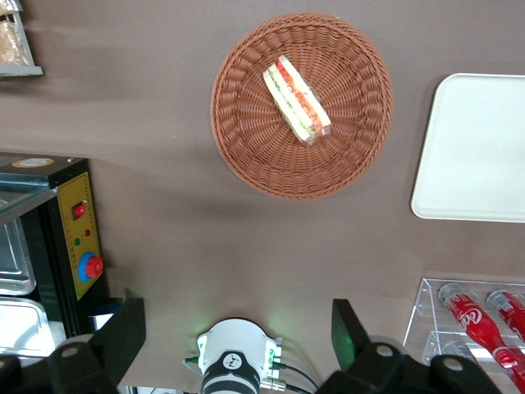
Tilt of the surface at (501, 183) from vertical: 90°
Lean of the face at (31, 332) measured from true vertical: 89°
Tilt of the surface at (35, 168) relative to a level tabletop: 89°
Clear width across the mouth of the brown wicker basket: 11 inches
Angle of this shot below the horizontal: 69°
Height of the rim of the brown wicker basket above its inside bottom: 2 inches
